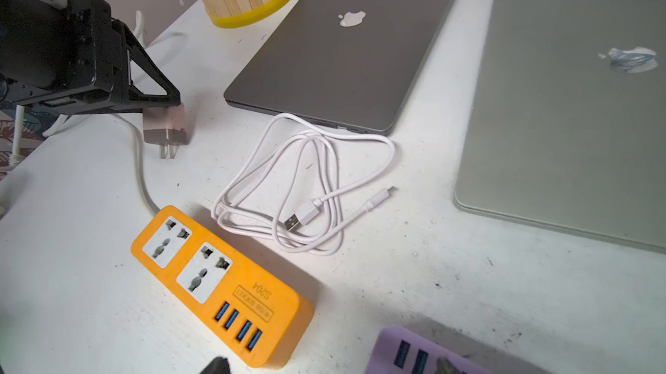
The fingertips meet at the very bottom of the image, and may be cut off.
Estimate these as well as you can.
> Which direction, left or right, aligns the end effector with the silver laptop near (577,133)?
right
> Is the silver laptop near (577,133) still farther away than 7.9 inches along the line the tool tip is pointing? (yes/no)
no
